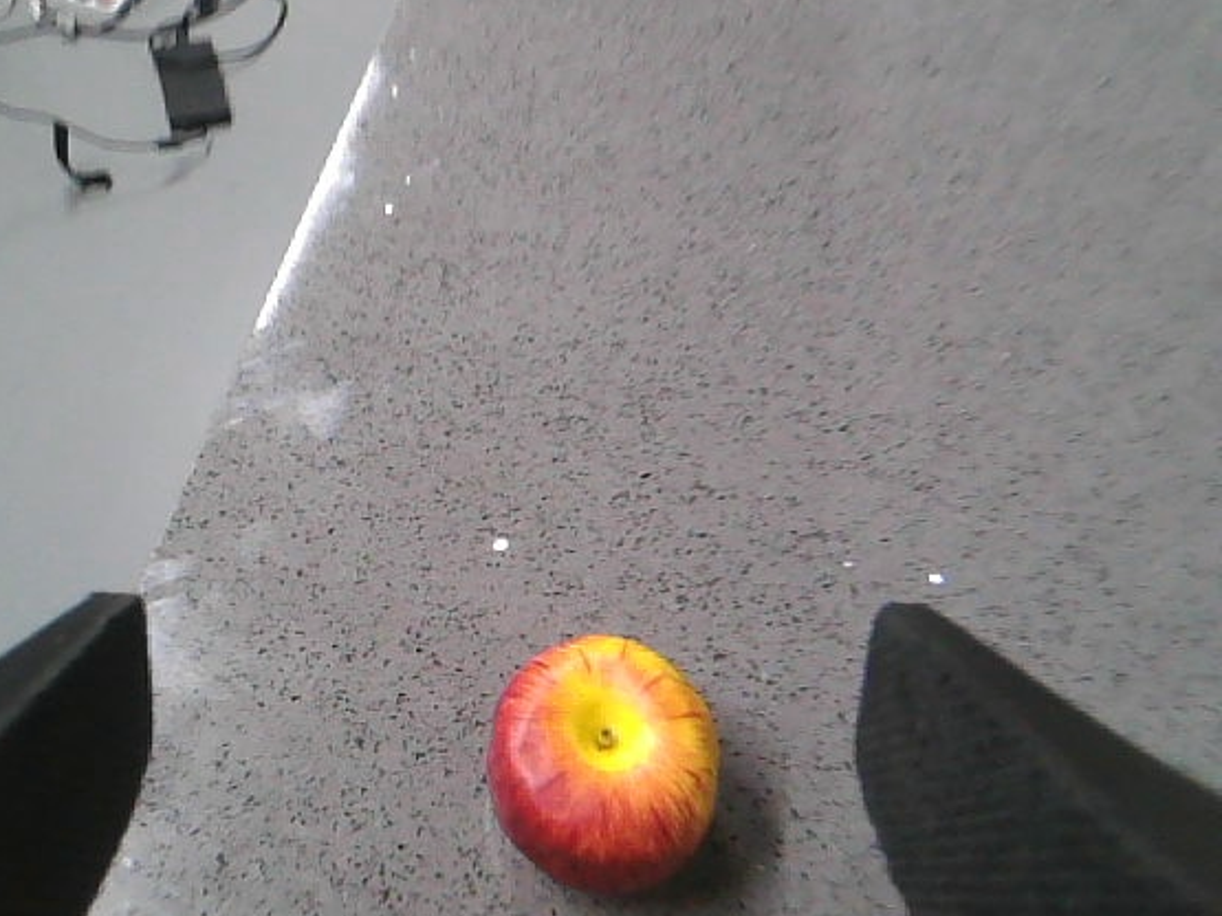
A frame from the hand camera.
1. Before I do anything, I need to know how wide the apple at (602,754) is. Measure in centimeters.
6.7 centimeters
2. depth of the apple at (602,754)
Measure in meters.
0.320 meters
